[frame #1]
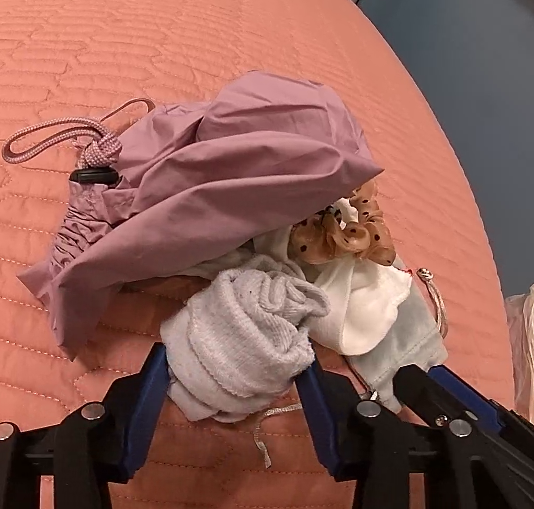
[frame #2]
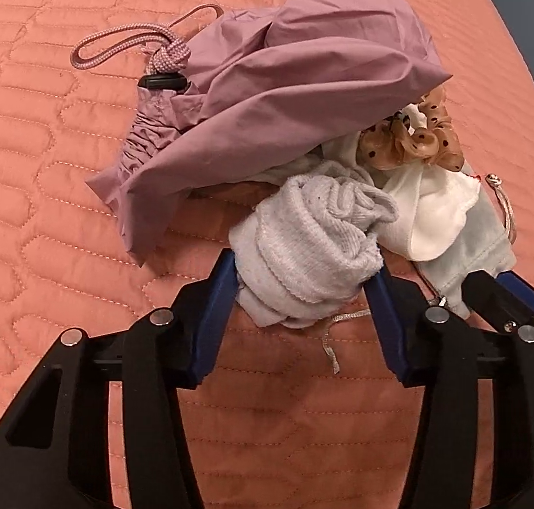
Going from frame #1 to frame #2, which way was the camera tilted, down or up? down
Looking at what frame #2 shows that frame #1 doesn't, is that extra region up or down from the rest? down
